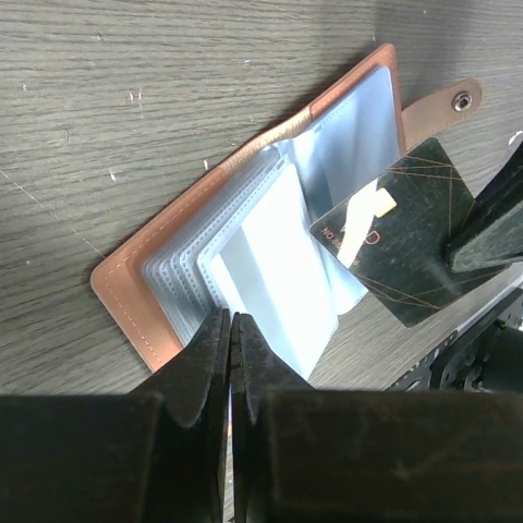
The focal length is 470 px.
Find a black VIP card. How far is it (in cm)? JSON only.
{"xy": [398, 220], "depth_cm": 17.8}
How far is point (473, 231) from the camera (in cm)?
18.0
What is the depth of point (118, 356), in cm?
15.2
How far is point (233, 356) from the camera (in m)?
0.104
